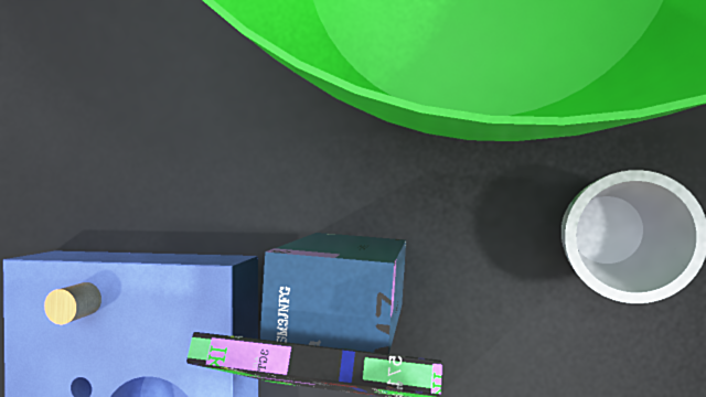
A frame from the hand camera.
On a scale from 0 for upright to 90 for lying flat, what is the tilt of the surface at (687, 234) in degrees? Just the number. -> 7
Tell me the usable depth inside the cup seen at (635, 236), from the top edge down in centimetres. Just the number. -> 3.3
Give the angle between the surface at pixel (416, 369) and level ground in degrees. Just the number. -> 24
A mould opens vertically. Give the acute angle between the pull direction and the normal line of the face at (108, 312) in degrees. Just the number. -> 0
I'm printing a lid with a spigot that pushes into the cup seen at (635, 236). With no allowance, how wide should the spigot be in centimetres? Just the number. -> 4.4
